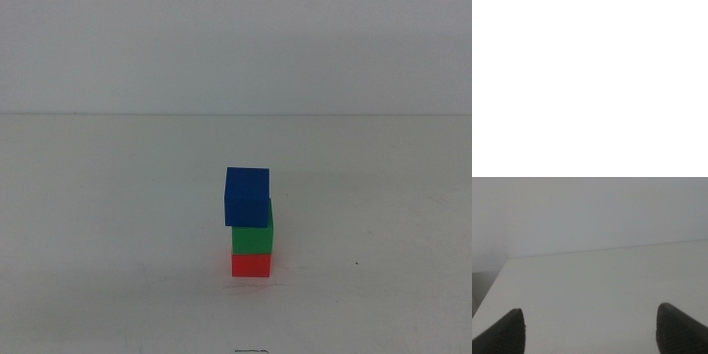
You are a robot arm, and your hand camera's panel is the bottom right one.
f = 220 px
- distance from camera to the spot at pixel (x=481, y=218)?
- 574 millimetres.
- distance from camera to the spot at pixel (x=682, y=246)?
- 631 millimetres.
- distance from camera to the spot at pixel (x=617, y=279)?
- 502 millimetres.
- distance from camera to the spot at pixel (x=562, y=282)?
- 505 millimetres.
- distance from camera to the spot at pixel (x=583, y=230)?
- 610 millimetres.
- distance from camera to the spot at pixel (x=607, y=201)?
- 580 millimetres.
